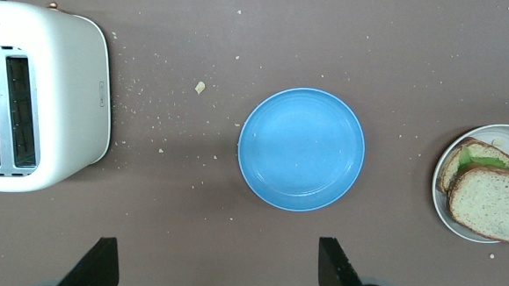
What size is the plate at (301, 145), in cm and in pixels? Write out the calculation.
Real size ~ 19.9 cm
Edge pixels: (238, 149), (364, 149)
Size in pixels = 364 - 238 = 126 px
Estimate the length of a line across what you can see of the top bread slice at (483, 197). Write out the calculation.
Real size ~ 11.4 cm
Edge pixels: (483, 166), (483, 236)
Size in pixels = 236 - 166 = 70 px
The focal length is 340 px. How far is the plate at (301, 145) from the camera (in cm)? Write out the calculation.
Distance from the camera = focal length * real size / size in pixels = 340 * 19.9 / 126 = 53.7 cm
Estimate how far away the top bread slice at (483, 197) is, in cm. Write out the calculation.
Distance from the camera = focal length * real size / size in pixels = 340 * 11.4 / 70 = 55.4 cm
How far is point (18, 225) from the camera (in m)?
0.57
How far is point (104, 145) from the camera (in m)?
0.53
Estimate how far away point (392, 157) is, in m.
0.56
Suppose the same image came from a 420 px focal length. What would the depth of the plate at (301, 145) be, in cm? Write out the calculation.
Distance from the camera = focal length * real size / size in pixels = 420 * 19.9 / 126 = 66.3 cm
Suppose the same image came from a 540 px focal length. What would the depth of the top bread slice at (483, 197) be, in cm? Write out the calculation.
Distance from the camera = focal length * real size / size in pixels = 540 * 11.4 / 70 = 87.9 cm
